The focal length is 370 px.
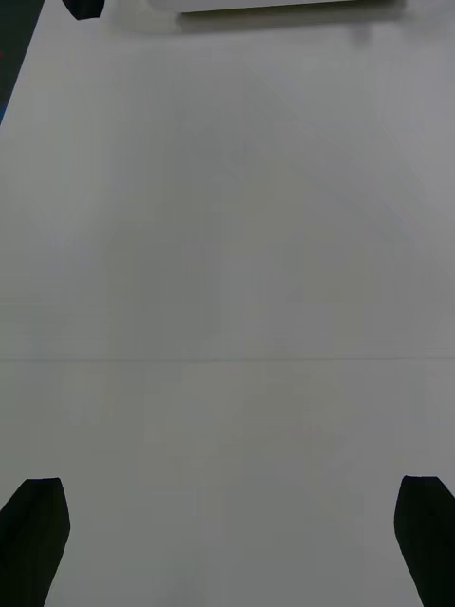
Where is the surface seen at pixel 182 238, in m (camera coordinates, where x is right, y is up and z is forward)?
(-0.039, 0.065, 0.367)

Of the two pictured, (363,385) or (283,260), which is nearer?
(363,385)

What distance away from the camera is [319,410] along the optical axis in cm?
28.9

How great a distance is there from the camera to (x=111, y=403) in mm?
308

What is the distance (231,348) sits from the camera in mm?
317

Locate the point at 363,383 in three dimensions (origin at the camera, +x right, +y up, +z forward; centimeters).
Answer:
(11.2, -6.2, 29.4)

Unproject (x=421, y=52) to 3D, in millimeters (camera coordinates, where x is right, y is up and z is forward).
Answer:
(236, 299, 437)

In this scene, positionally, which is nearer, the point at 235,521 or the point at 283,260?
the point at 235,521

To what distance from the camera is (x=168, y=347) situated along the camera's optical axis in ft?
1.059

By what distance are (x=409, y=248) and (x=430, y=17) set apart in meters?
0.341

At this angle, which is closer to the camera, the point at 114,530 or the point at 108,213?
the point at 114,530

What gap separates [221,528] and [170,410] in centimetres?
9.3

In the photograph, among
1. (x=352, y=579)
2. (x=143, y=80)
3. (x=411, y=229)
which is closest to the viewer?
(x=352, y=579)

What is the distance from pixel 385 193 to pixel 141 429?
0.313m

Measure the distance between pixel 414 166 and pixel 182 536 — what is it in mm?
393

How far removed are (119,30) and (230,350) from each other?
0.492m

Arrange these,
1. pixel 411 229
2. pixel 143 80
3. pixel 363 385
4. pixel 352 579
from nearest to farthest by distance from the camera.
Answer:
pixel 352 579, pixel 363 385, pixel 411 229, pixel 143 80

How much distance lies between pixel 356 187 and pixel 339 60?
195 mm

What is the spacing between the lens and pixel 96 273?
361 mm

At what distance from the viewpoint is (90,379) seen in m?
0.318

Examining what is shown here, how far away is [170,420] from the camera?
11.72 inches

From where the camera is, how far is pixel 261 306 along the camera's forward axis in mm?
329

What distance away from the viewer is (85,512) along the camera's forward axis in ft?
0.910
